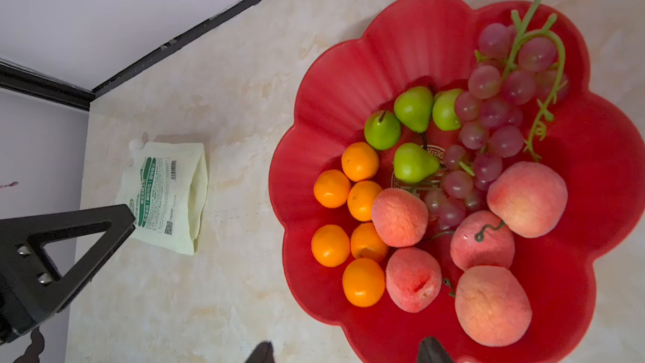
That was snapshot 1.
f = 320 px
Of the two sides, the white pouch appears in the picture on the left.
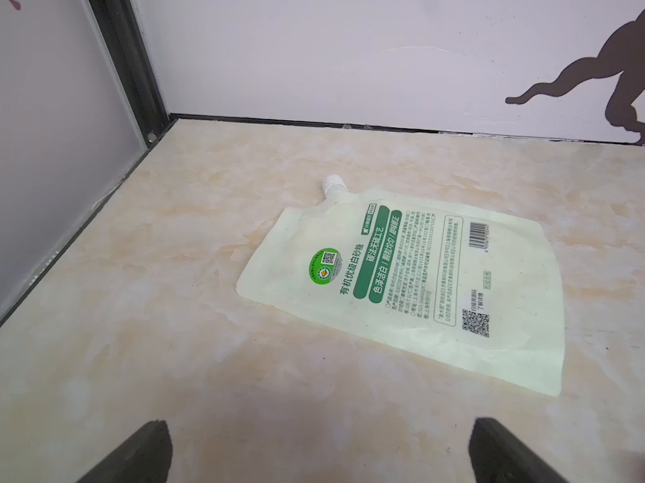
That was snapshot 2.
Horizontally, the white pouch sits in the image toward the right.
